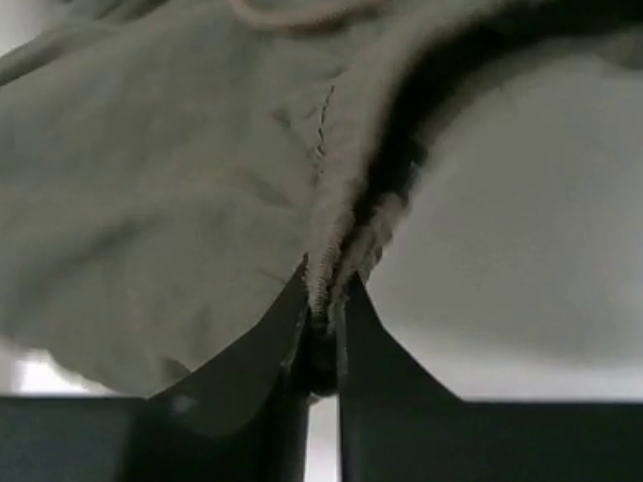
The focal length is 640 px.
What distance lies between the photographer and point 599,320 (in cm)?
38.8

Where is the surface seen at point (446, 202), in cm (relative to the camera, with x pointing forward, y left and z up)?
(45.5, -9.0, 2.8)

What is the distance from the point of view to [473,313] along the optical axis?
43.8cm

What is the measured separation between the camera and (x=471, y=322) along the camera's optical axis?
1.438 ft

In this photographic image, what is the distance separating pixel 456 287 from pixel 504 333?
4.6 cm

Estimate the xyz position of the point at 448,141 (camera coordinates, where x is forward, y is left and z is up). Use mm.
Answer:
(457, -92, 72)

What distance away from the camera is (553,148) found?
0.411 metres

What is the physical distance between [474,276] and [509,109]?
0.117m

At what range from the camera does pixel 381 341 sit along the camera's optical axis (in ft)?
0.334

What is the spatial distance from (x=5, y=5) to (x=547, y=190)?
2.645 ft

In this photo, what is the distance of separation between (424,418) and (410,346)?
0.439m

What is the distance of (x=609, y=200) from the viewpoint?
0.389 metres

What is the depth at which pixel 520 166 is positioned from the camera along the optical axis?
424 millimetres

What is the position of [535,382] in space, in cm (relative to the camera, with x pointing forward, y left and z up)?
(40.9, -13.8, -9.1)

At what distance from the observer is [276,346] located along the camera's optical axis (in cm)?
10.0

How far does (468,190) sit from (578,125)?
0.086 meters

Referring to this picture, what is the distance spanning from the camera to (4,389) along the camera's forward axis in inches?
34.70
